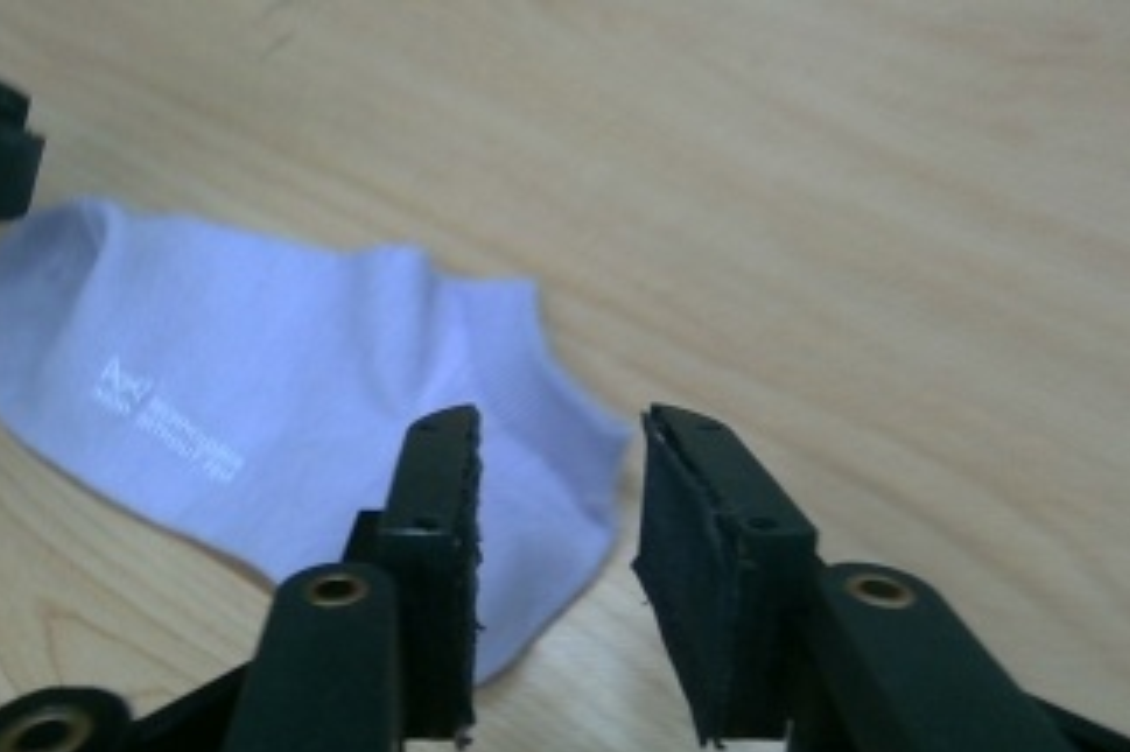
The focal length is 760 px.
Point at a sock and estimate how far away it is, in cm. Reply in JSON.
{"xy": [215, 362], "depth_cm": 18.5}
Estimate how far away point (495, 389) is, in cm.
16.7
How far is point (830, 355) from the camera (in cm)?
16.8
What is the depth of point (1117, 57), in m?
0.20
